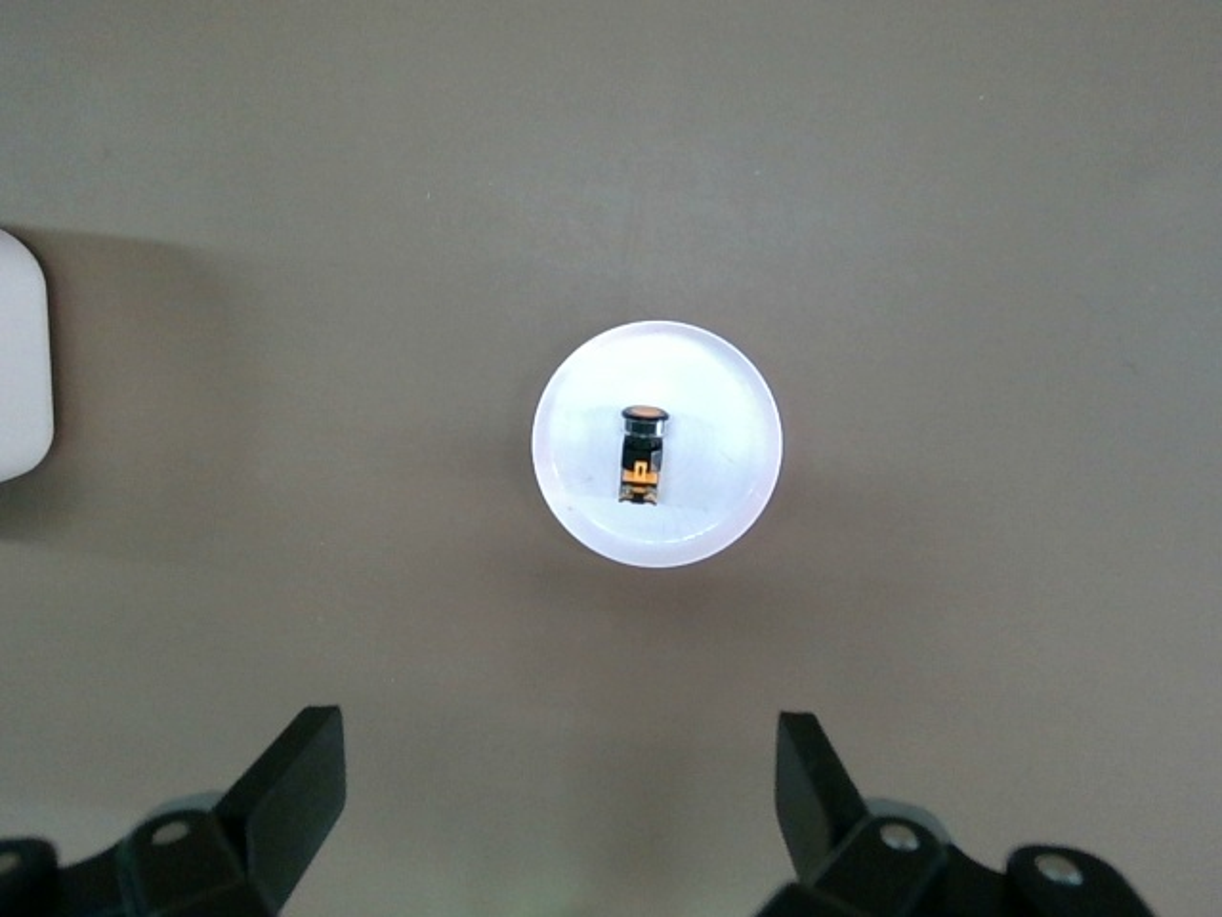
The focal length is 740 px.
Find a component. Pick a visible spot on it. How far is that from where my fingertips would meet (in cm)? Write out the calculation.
Where the fingertips would meet: at (566, 731), depth ≈ 16.4 cm
Component: at (642, 421), depth ≈ 52.6 cm
Forward = object depth − fingertip depth = 52.6 − 16.4 = 36.2 cm
Right of the fingertips ≈ 3.0 cm
Down from the fingertips ≈ -8.9 cm
Distance = √(forward² + right² + down²) = √(36.2² + 3.0² + (-8.9)²) = 37.4 cm
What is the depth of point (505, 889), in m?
0.641
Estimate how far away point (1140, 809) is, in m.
0.590
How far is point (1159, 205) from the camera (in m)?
0.514
